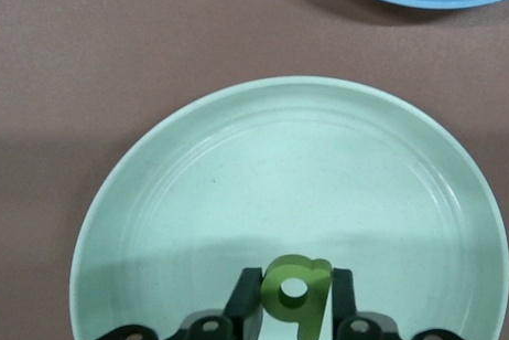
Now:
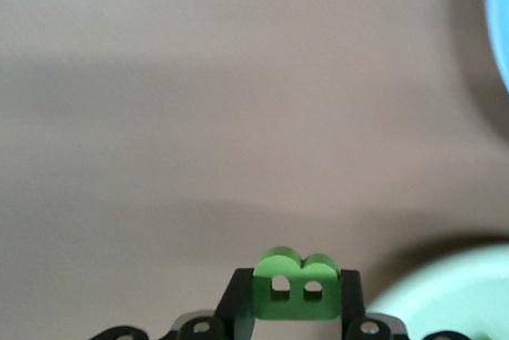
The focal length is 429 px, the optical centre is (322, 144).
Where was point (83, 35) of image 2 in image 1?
out of view
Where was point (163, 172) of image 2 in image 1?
out of view
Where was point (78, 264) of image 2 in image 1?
out of view
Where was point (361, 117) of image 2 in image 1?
out of view
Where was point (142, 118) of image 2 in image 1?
out of view
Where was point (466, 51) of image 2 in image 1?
out of view
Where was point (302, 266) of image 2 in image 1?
moved
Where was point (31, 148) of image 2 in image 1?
out of view
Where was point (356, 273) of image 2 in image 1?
on the gripper
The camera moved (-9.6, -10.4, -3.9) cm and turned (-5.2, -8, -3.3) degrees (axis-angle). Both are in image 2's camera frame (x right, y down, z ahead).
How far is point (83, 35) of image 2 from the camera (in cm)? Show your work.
Same point in image 1: out of view, so can't triangulate
Depth: about 21.6 cm
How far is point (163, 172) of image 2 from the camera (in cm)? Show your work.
Same point in image 1: out of view, so can't triangulate
Depth: about 23.2 cm
